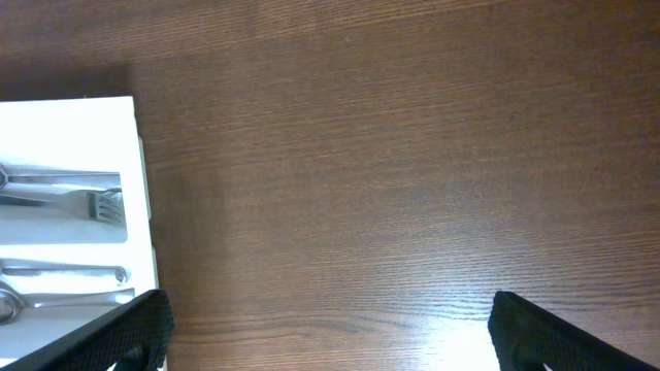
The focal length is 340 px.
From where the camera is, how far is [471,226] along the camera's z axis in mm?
299

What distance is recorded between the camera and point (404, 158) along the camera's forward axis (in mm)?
295

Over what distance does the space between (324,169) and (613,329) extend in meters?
0.301

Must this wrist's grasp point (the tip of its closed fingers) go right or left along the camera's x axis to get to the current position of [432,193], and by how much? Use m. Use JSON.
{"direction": "right", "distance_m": 0.094}

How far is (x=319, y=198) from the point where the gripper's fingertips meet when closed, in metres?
0.210

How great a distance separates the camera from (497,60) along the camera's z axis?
0.919 ft

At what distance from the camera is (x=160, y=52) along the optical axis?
0.970ft

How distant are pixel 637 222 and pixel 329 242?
27.1cm

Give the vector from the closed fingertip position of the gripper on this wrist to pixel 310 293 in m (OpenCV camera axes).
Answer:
(-0.015, 0.068, 0.221)

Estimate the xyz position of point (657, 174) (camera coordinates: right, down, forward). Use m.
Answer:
(0.283, -0.008, 0.284)

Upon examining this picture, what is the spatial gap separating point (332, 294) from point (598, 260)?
0.241 meters

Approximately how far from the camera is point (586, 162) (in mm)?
286

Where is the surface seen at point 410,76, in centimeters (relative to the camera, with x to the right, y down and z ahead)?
(7.2, -9.2, 28.6)

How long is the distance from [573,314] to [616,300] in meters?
0.038

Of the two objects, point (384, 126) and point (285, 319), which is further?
point (285, 319)

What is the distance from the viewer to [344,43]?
28.6 centimetres

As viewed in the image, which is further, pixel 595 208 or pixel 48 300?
pixel 48 300

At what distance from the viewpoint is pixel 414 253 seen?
30.5 centimetres

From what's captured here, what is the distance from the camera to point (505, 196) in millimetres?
294

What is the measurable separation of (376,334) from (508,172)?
7.52 inches

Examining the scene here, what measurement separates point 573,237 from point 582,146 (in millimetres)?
80

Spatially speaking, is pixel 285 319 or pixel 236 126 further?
pixel 285 319

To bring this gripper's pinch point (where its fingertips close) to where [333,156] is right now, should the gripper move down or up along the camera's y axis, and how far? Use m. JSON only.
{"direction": "up", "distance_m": 0.060}

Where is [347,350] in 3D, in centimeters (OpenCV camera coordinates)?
(1.9, 16.1, 32.1)

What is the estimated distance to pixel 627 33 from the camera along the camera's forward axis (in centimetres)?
27.2
